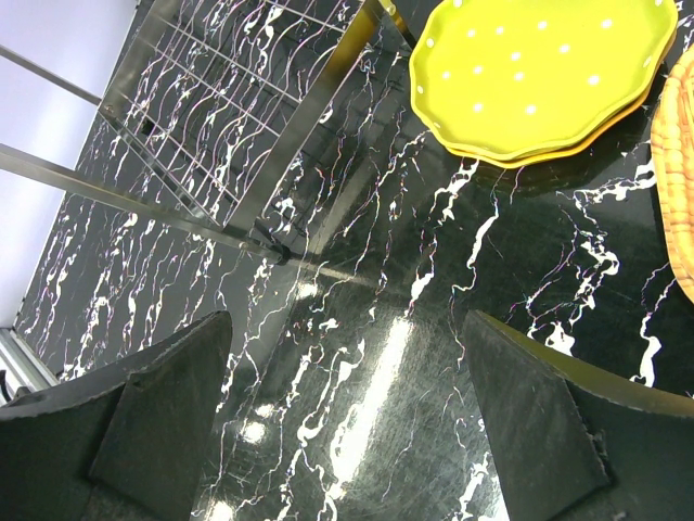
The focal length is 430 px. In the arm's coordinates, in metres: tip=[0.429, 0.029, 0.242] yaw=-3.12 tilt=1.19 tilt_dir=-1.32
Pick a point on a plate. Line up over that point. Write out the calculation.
Plate: pixel (516, 78)
Where the gripper would land: (489, 353)
Gap right in the image ~ 0.050 m
Gap up in the image ~ 0.217 m
Image right, in the arm's axes = (cos(yaw), sin(yaw)) = (cos(-3.12), sin(-3.12)) = (-1.000, -0.022)
Image up, in the arm's axes = (-sin(yaw), cos(yaw)) = (0.022, -1.000)
Move = gap right * image right + gap up * image up = 0.050 * (-1.000, -0.022) + 0.217 * (0.022, -1.000) = (-0.045, -0.218) m
New position = tip + move = (0.429, 0.029) + (-0.045, -0.218) = (0.384, -0.189) m
Distance to move = sqrt((-0.045)**2 + (-0.218)**2) = 0.223 m
Lined up already (within 0.02 m)? 0.223 >= 0.02, so no
